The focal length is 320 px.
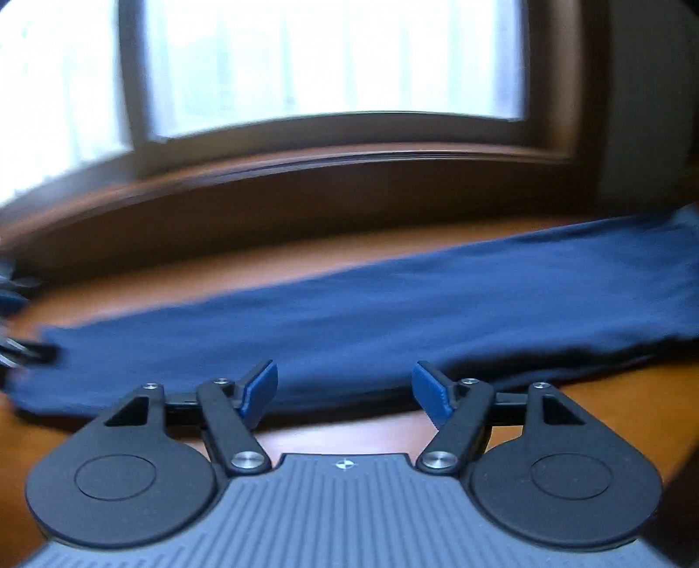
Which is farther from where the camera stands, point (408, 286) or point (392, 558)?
point (408, 286)

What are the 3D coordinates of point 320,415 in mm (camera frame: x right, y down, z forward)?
(-11, 67, 171)

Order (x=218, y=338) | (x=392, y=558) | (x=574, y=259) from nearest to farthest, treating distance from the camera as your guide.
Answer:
(x=392, y=558) → (x=218, y=338) → (x=574, y=259)

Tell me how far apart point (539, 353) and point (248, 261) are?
27.6cm

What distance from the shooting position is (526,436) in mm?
62

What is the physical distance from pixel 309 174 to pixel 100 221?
10.40 inches

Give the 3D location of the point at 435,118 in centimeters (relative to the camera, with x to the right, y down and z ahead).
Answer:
(14.3, -26.6, 43.1)

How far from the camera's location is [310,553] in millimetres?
38

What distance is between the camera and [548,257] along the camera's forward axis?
303 mm

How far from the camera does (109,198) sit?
0.31 meters

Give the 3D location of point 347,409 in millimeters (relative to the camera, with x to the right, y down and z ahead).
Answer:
(3, 64, 173)

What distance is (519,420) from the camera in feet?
0.26

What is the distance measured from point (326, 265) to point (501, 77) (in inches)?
18.40

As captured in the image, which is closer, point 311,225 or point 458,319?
point 458,319

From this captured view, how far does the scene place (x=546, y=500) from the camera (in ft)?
0.14

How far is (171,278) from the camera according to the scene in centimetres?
30.7

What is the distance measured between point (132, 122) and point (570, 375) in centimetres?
54.9

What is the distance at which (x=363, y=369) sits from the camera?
0.19 meters

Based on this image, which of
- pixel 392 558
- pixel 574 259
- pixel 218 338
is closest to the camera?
pixel 392 558

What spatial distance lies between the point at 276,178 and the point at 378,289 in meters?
0.18

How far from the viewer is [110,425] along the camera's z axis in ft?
0.21

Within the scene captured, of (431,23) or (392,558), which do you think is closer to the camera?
(392,558)

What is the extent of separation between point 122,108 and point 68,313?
283 millimetres
